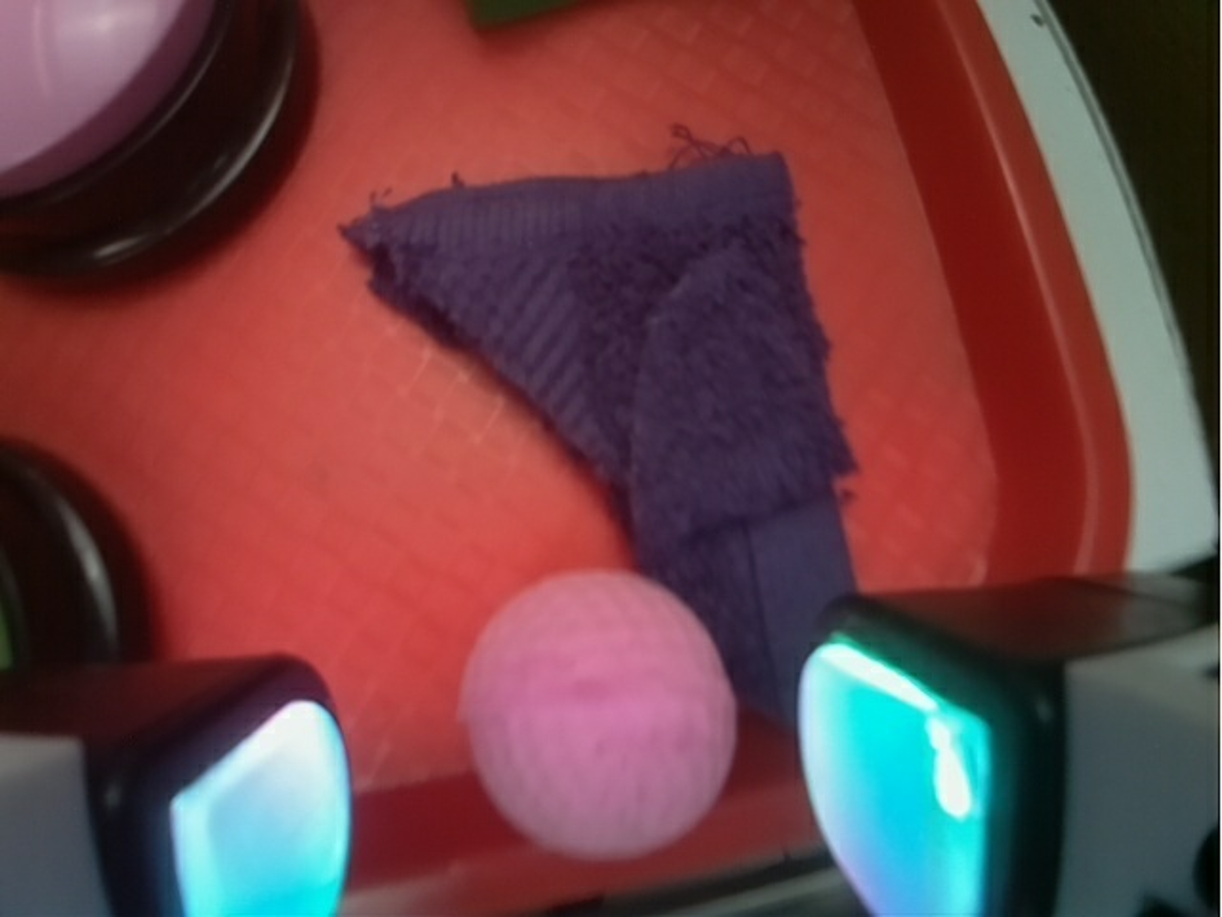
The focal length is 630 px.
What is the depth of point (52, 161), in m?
0.088
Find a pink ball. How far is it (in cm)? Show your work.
Pixel: (602, 713)
Edge pixels: (545, 582), (653, 851)
Apparent size = sqrt((653 - 545)**2 + (851 - 582)**2) = 290 px
True size ~ 4.0 cm
Distance = focal length * true size / apparent size = 630 * 4.0 / 290 = 8.7 cm
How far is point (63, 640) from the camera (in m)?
0.095
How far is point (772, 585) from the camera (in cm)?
10.2
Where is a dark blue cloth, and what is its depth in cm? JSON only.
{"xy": [669, 383], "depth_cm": 10.3}
